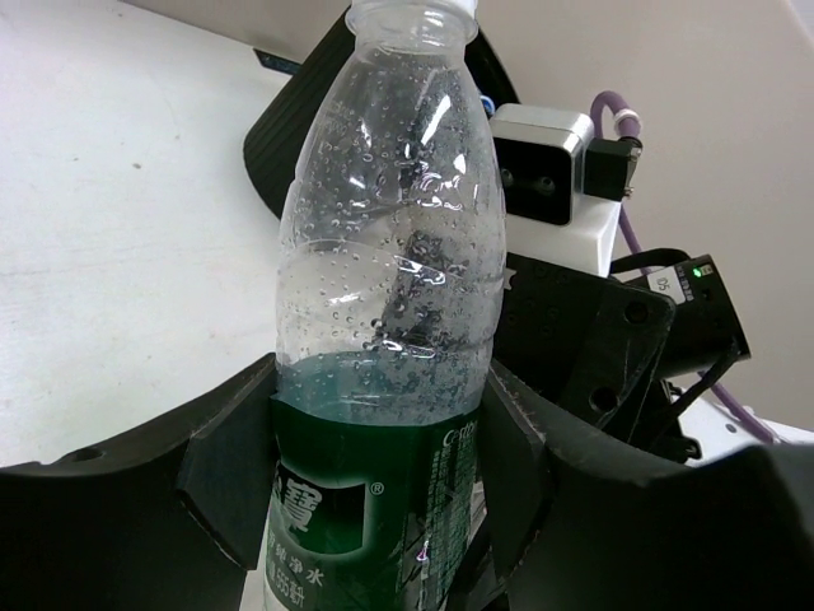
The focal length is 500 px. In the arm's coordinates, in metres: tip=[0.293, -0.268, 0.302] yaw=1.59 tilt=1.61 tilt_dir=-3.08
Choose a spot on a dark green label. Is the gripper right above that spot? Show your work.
Dark green label: at (369, 522)
Going straight down, the gripper lands at: (21, 554)
Gap right in the image ≈ -0.005 m (measured in the arm's xy plane; from this camera angle, the point appears right of the landing spot)
Gap up in the image ≈ -0.048 m (measured in the arm's xy plane; from this camera angle, the point appears above the landing spot)
Image right, in the arm's axes = (cos(yaw), sin(yaw)) = (cos(1.59), sin(1.59)) = (-0.019, 1.000)
Image up, in the arm's axes = (-sin(yaw), cos(yaw)) = (-1.000, -0.019)
Move = gap right · image right + gap up · image up = -0.005 · (-0.019, 1.000) + (-0.048) · (-1.000, -0.019) = (0.048, -0.004) m
Goal = tip + move = (0.293, -0.268) + (0.048, -0.004) = (0.341, -0.272) m
Distance to move = √(0.048² + (-0.004)²) = 0.048 m
Lined up (within 0.02 m)? 0.048 ≥ 0.02, so no
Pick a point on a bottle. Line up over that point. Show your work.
Bottle: at (394, 234)
Going straight down, the gripper lands at: (21, 554)
Gap right in the image ≈ -0.035 m (measured in the arm's xy plane; from this camera angle, the point appears right of the landing spot)
Gap up in the image ≈ -0.001 m
Image right, in the arm's axes = (cos(yaw), sin(yaw)) = (cos(1.59), sin(1.59)) = (-0.019, 1.000)
Image up, in the arm's axes = (-sin(yaw), cos(yaw)) = (-1.000, -0.019)
Move = gap right · image right + gap up · image up = -0.035 · (-0.019, 1.000) + (-0.001) · (-1.000, -0.019) = (0.002, -0.035) m
Goal = tip + move = (0.293, -0.268) + (0.002, -0.035) = (0.295, -0.303) m
Distance to move = √(0.002² + (-0.035)²) = 0.035 m
Already lined up (within 0.02 m)? 0.035 ≥ 0.02, so no
